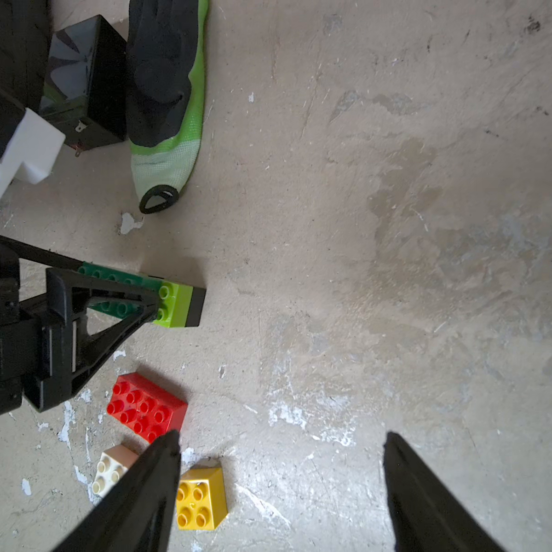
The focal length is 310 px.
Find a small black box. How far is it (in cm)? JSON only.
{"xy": [89, 82], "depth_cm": 28.7}
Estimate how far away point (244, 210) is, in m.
0.266
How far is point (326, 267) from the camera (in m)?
0.235
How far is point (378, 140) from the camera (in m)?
0.233
